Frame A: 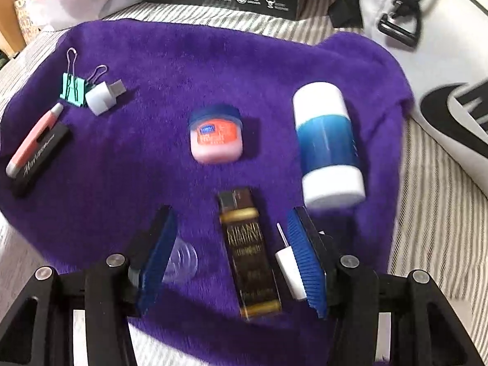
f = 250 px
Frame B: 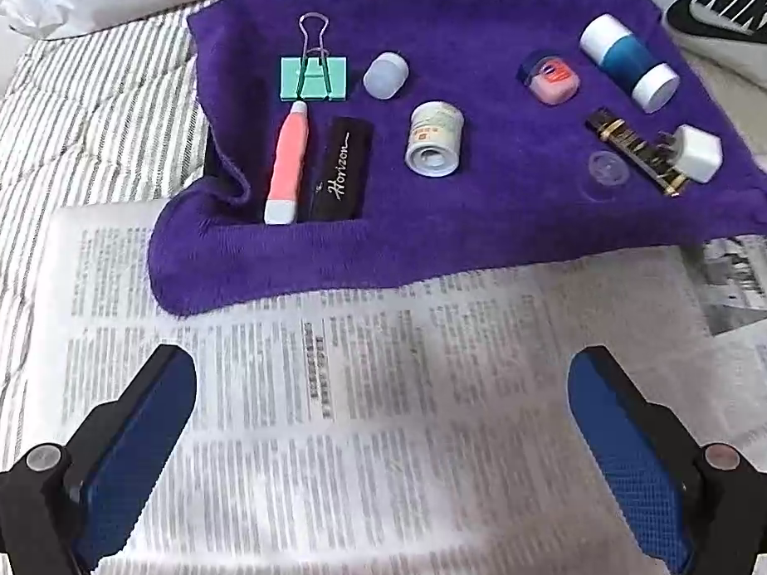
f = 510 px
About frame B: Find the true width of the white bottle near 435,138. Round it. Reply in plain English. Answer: The real-world width of the white bottle near 435,138 is close to 1 inch.
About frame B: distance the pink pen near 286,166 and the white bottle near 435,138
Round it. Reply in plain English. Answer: The distance separating the pink pen near 286,166 and the white bottle near 435,138 is roughly 3 inches.
